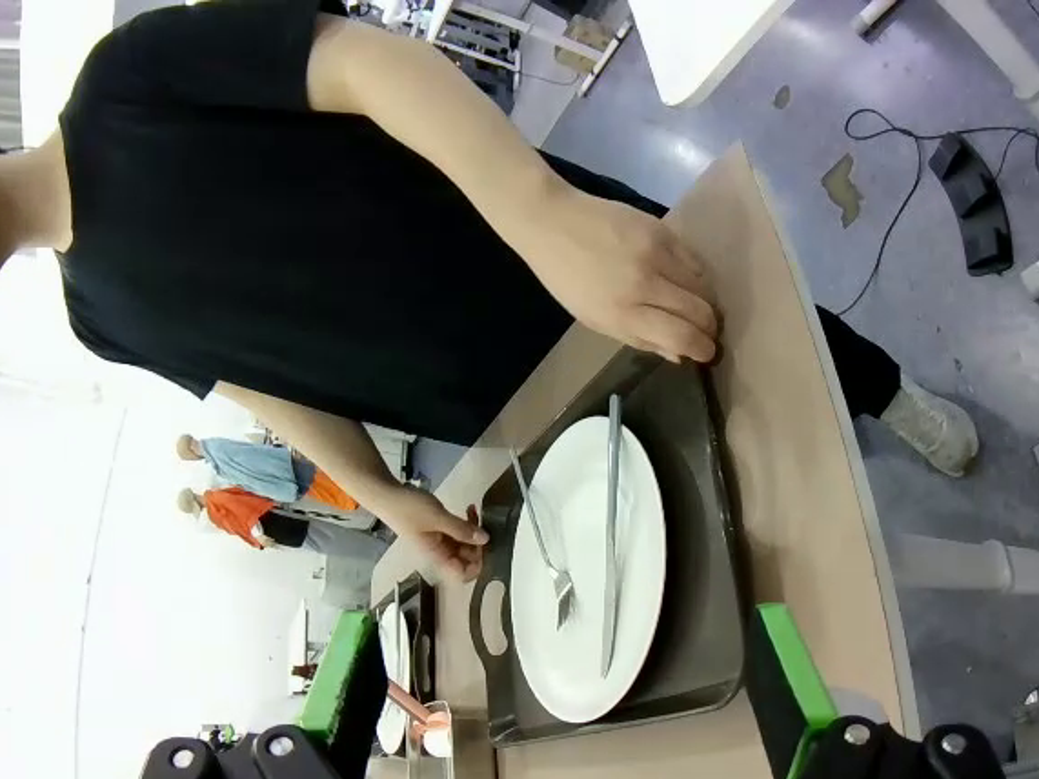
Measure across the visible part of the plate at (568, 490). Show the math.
Actual size ~ 26.1 cm
Edge pixels: (578, 722), (598, 417)
Size in pixels = sqrt((598 - 578)**2 + (722 - 417)**2) = 306 px
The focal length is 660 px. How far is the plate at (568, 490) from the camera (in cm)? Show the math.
Depth = focal length * actual size / size in pixels = 660 * 26.1 / 306 = 56.3 cm
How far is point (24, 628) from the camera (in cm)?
322.3
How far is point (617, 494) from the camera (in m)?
0.536
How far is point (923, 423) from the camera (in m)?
1.033
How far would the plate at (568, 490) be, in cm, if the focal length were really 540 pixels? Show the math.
Depth = focal length * actual size / size in pixels = 540 * 26.1 / 306 = 46.1 cm
